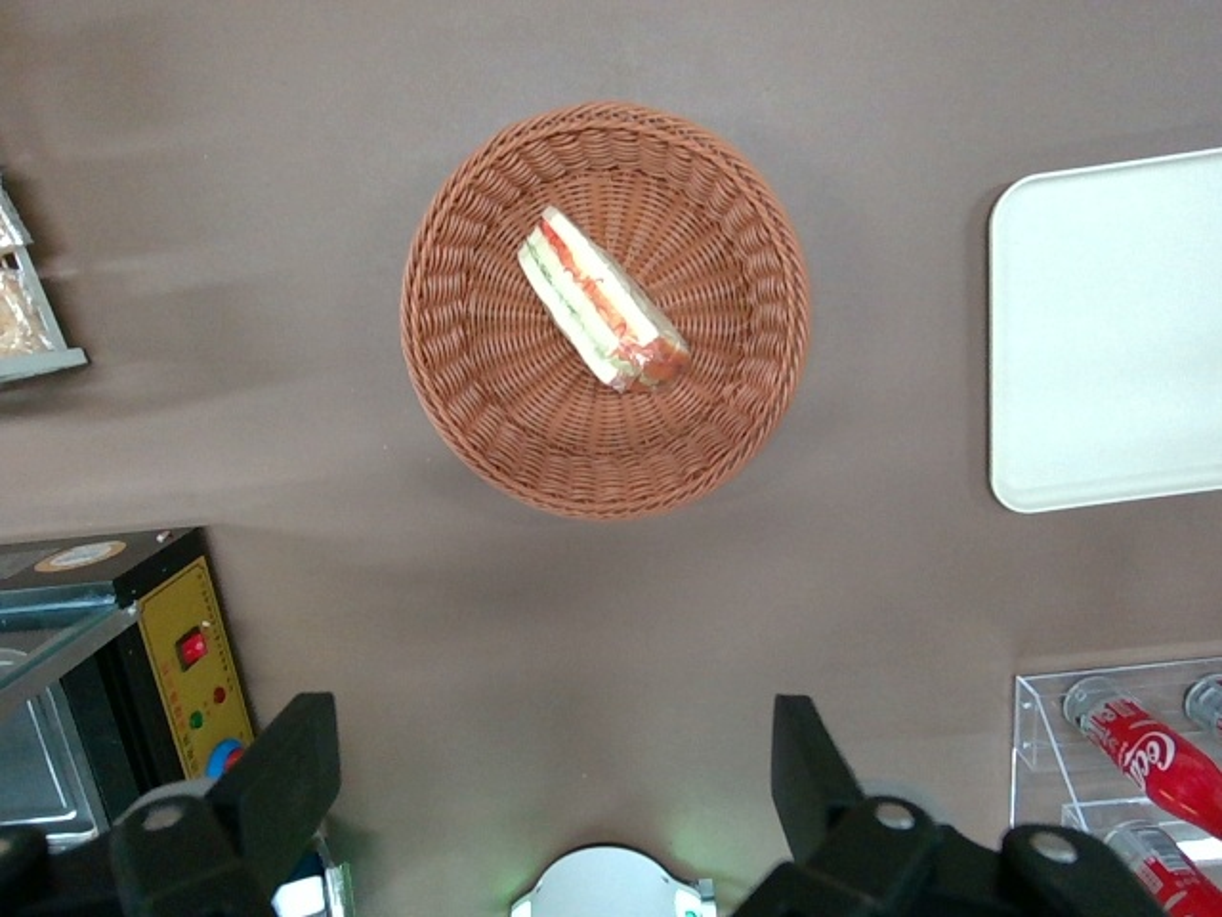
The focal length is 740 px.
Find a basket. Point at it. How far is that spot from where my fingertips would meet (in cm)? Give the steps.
Where the fingertips would meet: pixel (561, 705), depth: about 16.3 cm
Basket: pixel (655, 190), depth: about 54.3 cm
Forward = object depth - fingertip depth = 54.3 - 16.3 = 38.0 cm
Right of the fingertips: about 4.1 cm
Down from the fingertips: about -25.7 cm
Distance = sqrt(forward^2 + right^2 + down^2) = sqrt(38.0^2 + 4.1^2 + (-25.7)^2) = 46.1 cm
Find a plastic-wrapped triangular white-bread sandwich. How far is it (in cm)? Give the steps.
Position in the image: (631, 344)
Edge pixels: (564, 333), (627, 278)
Size in pixels = sqrt((627 - 564)^2 + (333 - 278)^2) = 84 px
True size: about 5.4 cm
Depth = focal length * true size / size in pixels = 740 * 5.4 / 84 = 47.6 cm
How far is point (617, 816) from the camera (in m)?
0.71
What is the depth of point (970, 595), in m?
0.64
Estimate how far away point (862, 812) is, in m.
0.11
